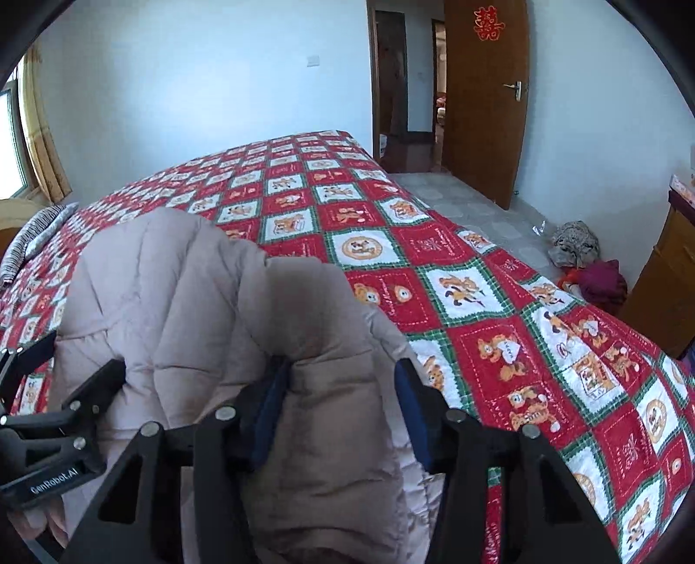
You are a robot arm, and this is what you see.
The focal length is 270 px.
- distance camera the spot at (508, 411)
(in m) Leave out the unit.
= 0.18
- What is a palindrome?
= A palindrome is a word or phrase that reads the same forwards and backwards, such as "level".
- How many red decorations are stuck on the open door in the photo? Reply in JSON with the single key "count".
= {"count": 1}
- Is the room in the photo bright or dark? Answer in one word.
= Bright
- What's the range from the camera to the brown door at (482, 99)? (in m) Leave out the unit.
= 1.43
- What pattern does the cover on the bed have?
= It has a patchwork-like pattern of red and white squares with cartoon animals on them.
